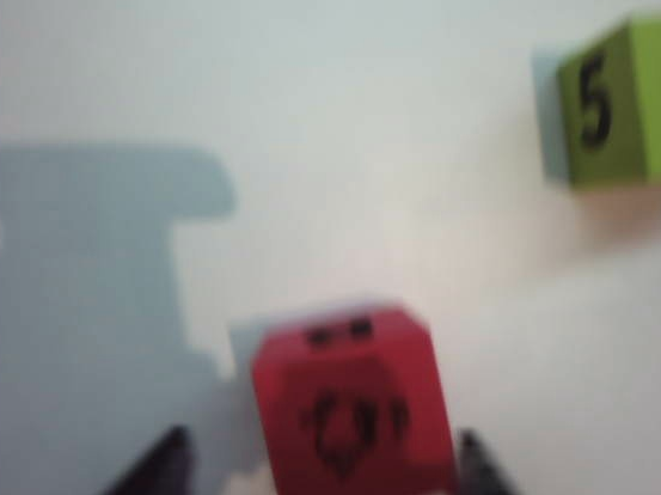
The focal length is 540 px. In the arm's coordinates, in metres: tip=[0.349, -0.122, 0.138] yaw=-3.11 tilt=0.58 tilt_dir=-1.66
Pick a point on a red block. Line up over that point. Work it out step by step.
Red block: at (349, 397)
Where the gripper would land: (325, 385)
Error right in the picture: about 0.007 m
Error up in the picture: about -0.003 m
Picture right, in the arm's axes = (cos(yaw), sin(yaw)) = (cos(-3.11), sin(-3.11)) = (-1.000, -0.032)
Picture up, in the arm's axes = (-sin(yaw), cos(yaw)) = (0.032, -1.000)
Move = error right * picture right + error up * picture up = 0.007 * (-1.000, -0.032) + (-0.003) * (0.032, -1.000) = (-0.007, 0.003) m
New position = tip + move = (0.349, -0.122) + (-0.007, 0.003) = (0.342, -0.119) m
Distance to move = sqrt((-0.007)^2 + 0.003^2) = 0.008 m
Already lined up (within 0.02 m)? 0.008 < 0.02, so yes
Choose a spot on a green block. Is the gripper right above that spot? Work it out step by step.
Green block: at (655, 95)
Where the gripper would land: (325, 385)
Error right in the picture: about 0.094 m
Error up in the picture: about 0.084 m
Picture right, in the arm's axes = (cos(yaw), sin(yaw)) = (cos(-3.11), sin(-3.11)) = (-1.000, -0.032)
Picture up, in the arm's axes = (-sin(yaw), cos(yaw)) = (0.032, -1.000)
Move = error right * picture right + error up * picture up = 0.094 * (-1.000, -0.032) + 0.084 * (0.032, -1.000) = (-0.091, -0.087) m
New position = tip + move = (0.349, -0.122) + (-0.091, -0.087) = (0.258, -0.209) m
Distance to move = sqrt((-0.091)^2 + (-0.087)^2) = 0.126 m
Lined up (within 0.02 m)? 0.126 >= 0.02, so no
